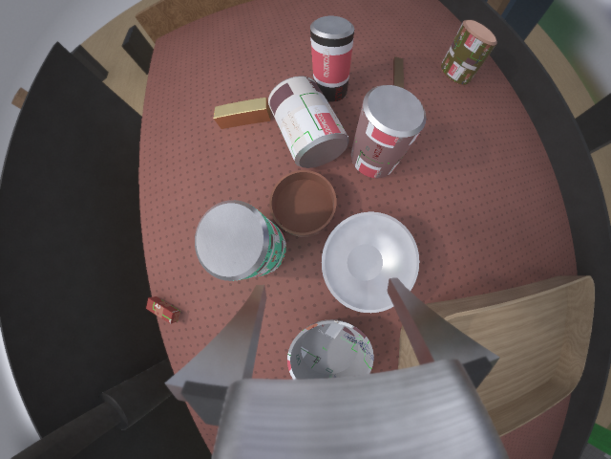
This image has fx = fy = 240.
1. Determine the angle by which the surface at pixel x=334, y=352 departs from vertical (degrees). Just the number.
90
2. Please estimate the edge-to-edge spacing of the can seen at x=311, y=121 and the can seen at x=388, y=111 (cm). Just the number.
0.6
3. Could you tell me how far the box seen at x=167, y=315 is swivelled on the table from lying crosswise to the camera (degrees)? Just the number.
19
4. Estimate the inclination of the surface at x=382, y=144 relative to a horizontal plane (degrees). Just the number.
90
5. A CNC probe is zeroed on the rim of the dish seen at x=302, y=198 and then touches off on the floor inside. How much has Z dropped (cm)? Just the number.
2.5
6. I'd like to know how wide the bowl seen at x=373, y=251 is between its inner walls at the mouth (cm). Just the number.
10.6
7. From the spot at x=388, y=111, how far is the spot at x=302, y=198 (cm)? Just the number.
15.7
